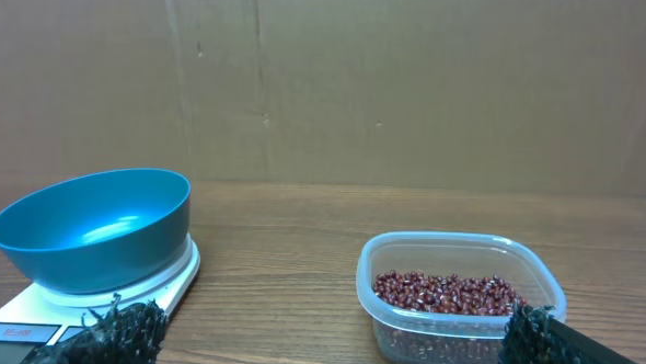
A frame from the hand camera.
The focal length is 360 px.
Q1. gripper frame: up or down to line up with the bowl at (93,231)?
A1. down

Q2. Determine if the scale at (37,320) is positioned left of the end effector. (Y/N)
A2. Y.

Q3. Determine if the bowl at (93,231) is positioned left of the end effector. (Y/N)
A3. Y.

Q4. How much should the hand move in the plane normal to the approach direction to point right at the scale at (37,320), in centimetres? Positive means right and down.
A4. [-26.8, 16.3]

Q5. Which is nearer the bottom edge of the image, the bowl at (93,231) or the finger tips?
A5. The finger tips.

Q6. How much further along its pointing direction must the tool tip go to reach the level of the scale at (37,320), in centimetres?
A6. 16.4

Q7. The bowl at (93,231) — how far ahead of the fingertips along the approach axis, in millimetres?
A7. 271

